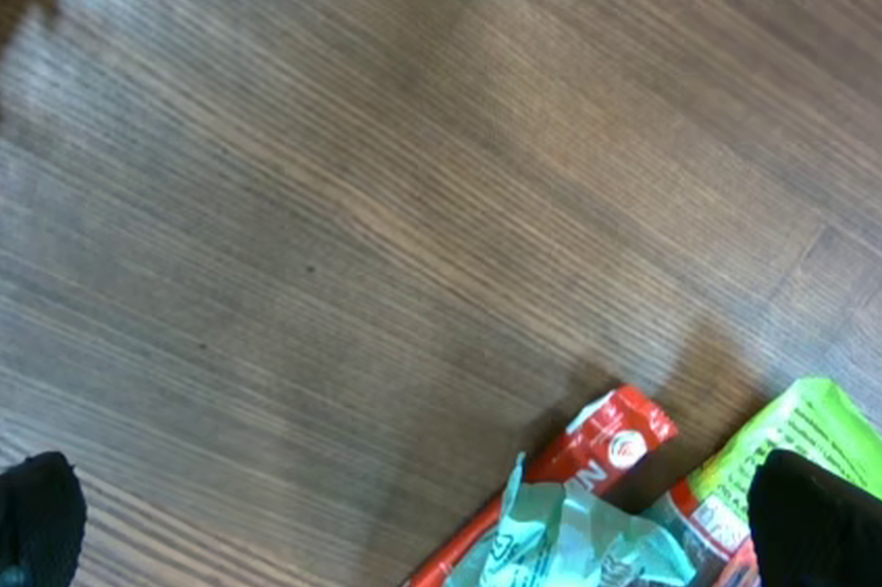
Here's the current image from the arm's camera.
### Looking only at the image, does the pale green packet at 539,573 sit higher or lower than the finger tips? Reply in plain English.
In the image, the pale green packet at 539,573 appears lower than the finger tips.

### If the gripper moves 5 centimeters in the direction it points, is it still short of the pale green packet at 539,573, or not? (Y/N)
Y.

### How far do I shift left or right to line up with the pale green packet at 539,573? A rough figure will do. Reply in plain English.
About 4 centimeters right, I think.

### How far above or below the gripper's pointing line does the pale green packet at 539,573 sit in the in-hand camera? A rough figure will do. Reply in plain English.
11 centimeters down in the tool frame.

